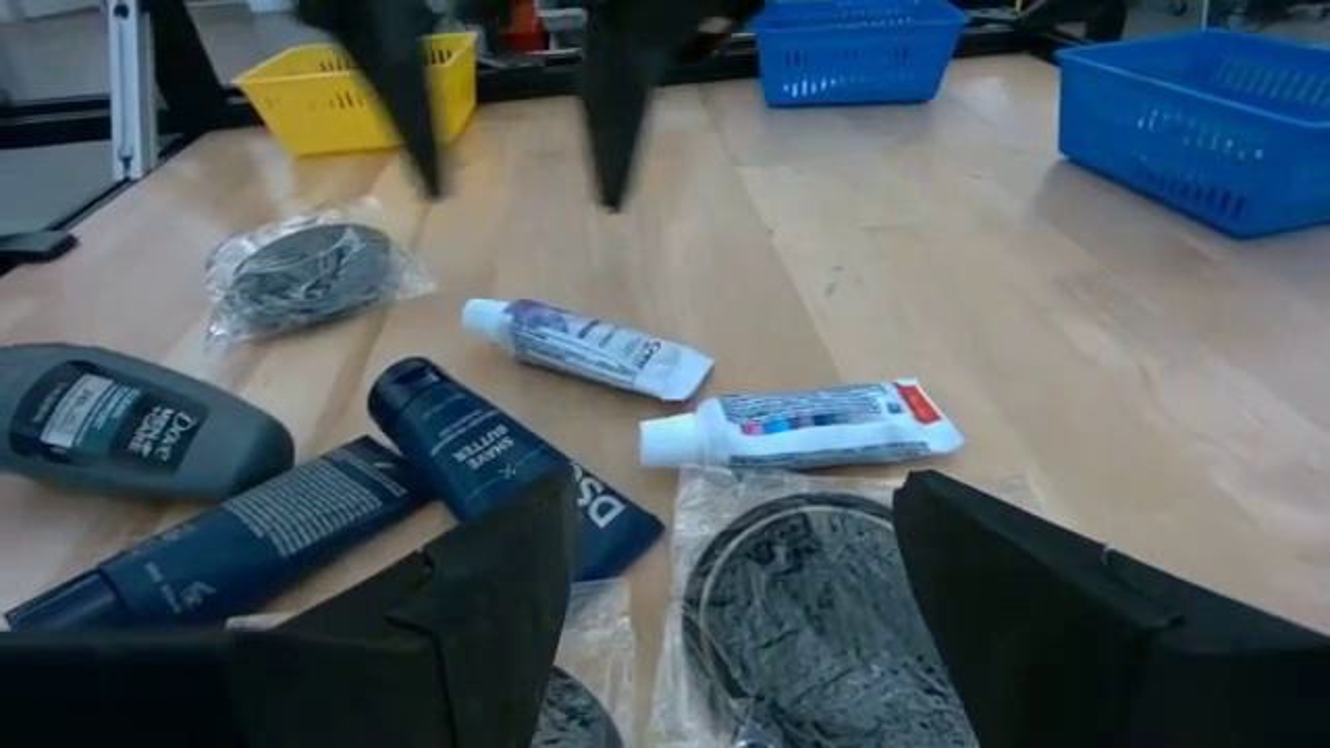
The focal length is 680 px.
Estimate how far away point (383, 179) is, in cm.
45.3
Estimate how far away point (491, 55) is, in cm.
60.1
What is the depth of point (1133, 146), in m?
0.353
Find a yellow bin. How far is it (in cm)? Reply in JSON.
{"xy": [312, 96], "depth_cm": 47.1}
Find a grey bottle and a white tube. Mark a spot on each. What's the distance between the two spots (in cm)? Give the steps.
Grey bottle: at (121, 426), depth ≈ 21.3 cm
White tube: at (562, 341), depth ≈ 25.8 cm
Difference in the image plane ≈ 13.6 cm
Depth difference = 25.8 - 21.3 = 4.5 cm
Total distance = sqrt(difference in the image plane^2 + depth difference^2) = sqrt(13.6^2 + 4.5^2) = 14.3 cm
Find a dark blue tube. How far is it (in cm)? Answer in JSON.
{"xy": [219, 564], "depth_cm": 18.1}
